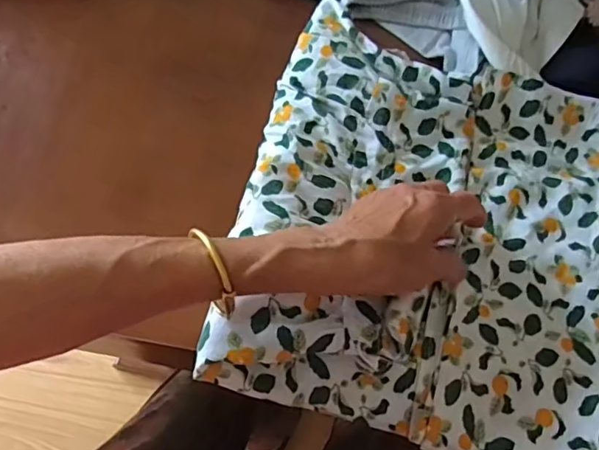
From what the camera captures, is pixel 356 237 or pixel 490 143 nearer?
pixel 356 237

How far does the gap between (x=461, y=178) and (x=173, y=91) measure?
0.250m

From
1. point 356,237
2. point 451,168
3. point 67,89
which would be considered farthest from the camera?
point 67,89

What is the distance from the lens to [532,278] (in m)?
0.410

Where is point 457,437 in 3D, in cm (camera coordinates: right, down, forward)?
(10.4, 13.9, 35.0)

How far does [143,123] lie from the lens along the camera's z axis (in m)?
0.470

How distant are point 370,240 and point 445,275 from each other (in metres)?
0.076

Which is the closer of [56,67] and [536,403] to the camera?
[536,403]

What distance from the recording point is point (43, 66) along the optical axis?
1.653 feet

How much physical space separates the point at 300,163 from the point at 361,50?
123 millimetres

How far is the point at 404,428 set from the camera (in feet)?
1.208

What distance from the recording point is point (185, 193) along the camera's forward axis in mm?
442

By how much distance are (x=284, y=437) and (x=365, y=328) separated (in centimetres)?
62.5

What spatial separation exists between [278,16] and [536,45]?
24.3 cm

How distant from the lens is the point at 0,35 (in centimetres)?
51.8

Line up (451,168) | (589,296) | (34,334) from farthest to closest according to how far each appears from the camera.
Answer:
(451,168) → (589,296) → (34,334)

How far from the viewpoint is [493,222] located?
1.416 ft

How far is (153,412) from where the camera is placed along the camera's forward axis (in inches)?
21.72

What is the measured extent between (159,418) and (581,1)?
56.2cm

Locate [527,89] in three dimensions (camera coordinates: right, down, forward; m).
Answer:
(0.191, -0.111, 0.471)

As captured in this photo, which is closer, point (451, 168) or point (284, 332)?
point (284, 332)

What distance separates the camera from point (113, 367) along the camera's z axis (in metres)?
1.050

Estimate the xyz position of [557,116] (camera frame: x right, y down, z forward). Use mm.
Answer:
(221, -91, 480)
